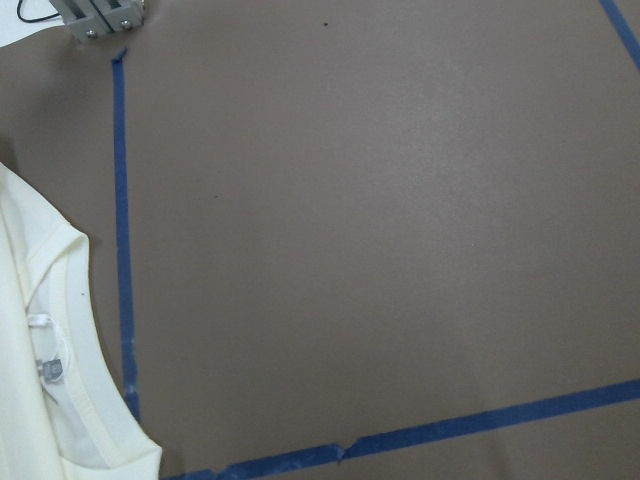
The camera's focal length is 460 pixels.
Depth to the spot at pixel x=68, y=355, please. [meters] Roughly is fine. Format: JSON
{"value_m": 0.31}
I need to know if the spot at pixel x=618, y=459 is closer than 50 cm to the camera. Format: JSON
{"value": true}
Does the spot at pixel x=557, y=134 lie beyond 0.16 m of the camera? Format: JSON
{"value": true}
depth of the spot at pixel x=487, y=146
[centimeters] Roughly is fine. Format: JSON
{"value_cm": 33}
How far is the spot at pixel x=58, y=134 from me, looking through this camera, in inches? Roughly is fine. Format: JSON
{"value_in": 15}
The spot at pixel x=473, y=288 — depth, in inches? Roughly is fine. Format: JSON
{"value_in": 11}
